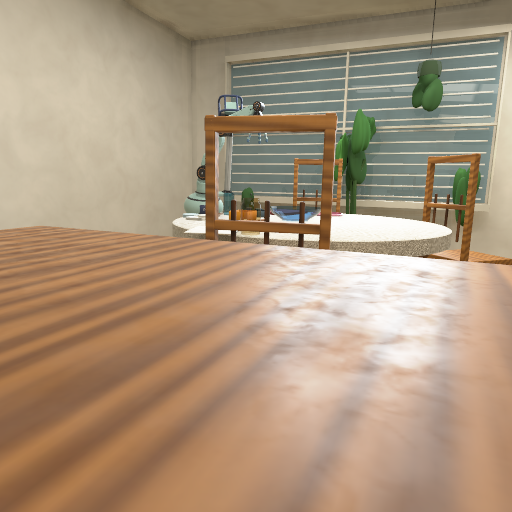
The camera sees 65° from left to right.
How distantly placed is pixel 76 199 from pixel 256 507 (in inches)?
158.66

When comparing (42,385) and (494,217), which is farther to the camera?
(494,217)

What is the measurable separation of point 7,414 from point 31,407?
1.0 centimetres

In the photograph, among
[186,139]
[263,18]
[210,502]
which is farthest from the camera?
[186,139]

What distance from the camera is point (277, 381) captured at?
0.762 feet

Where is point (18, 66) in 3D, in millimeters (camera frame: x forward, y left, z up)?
(3133, 1838, 1467)

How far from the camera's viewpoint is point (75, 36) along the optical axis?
359.0cm

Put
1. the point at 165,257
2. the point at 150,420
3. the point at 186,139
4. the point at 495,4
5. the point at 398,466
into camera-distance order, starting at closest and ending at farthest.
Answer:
the point at 398,466
the point at 150,420
the point at 165,257
the point at 495,4
the point at 186,139

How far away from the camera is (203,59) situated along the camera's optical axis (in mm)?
5191

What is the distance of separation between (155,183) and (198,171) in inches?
64.94

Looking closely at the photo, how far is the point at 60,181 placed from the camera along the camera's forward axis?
3581mm

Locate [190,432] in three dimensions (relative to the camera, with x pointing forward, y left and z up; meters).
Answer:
(0.184, 0.030, -0.080)

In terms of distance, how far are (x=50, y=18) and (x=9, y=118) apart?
0.961 m

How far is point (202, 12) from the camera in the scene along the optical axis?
433.0 centimetres

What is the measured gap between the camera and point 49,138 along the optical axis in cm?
344.0

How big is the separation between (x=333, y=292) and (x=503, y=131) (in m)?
4.521

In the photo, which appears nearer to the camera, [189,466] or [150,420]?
[189,466]

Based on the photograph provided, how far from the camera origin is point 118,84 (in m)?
4.118

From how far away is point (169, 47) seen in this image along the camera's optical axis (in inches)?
189.90

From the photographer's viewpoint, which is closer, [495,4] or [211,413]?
[211,413]

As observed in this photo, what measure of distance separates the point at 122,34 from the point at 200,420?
4.742m

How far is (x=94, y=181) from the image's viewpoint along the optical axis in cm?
394.0

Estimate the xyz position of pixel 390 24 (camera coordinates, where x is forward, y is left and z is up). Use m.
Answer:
(4.287, -1.424, 2.451)
